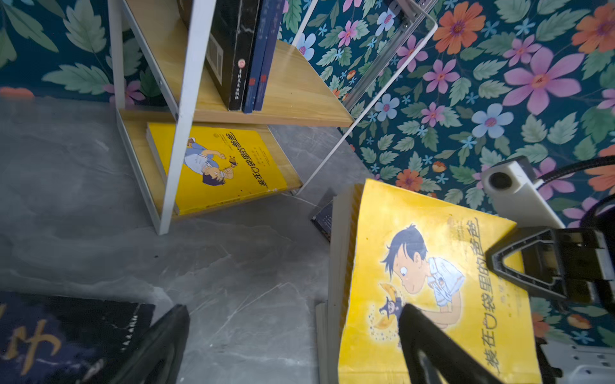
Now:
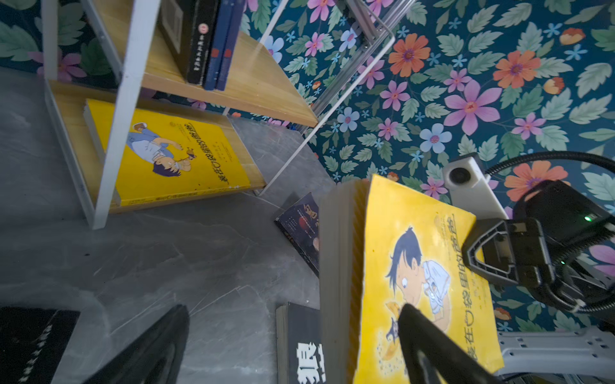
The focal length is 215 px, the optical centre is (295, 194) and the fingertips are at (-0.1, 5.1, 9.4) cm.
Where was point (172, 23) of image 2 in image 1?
[214, 59]
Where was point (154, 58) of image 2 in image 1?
[201, 93]
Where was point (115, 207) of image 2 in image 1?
[175, 216]
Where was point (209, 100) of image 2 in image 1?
[248, 121]
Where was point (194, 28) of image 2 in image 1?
[234, 65]
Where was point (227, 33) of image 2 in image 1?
[262, 61]
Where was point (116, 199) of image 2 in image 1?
[176, 209]
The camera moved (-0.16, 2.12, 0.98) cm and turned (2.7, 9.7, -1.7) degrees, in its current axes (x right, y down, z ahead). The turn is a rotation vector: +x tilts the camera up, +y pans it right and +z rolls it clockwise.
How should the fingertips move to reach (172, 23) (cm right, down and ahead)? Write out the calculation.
Match in image 1: (214, 59)
Lens distortion: small
With the camera's turn undone = (214, 59) rotated by (-2.7, -9.7, 1.7) degrees = (177, 60)
Shift in y = 60 − 23 = 37 px
Pixels from centre = 60 − 194 = -134 px
Depth = (focal length × move down − pixels from centre × move ahead) / shift = (215 × 2.12 − (-134) × 0.98) / 37 = (455.8 − (-131.32)) / 37 = 587.12 / 37 = 15.9 cm
Right of the camera ≈ -9.1 cm
Down from the camera ≈ -11.9 cm
Offset = (right, down, depth) − fingertips = (-9.1, -11.9, 15.9) − (-0.1, 5.1, 9.4) = (-9.0, -17.0, 6.5) cm
Between the fingers? no
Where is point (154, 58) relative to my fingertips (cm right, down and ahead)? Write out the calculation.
Match in image 1: (201, 93)
Lens distortion: small
With the camera's turn undone = (201, 93) rotated by (-2.7, -9.7, 1.7) degrees = (160, 93)
Shift in y = 93 − 58 = 35 px
Pixels from centre = 93 − 194 = -101 px
Depth = (focal length × move down − pixels from centre × move ahead) / shift = (215 × 2.12 − (-101) × 0.98) / 35 = (455.8 − (-98.98)) / 35 = 554.78 / 35 = 15.9 cm
Right of the camera ≈ -10.4 cm
Down from the camera ≈ -9.4 cm
Offset = (right, down, depth) − fingertips = (-10.4, -9.4, 15.9) − (-0.1, 5.1, 9.4) = (-10.3, -14.5, 6.5) cm
Between the fingers? no
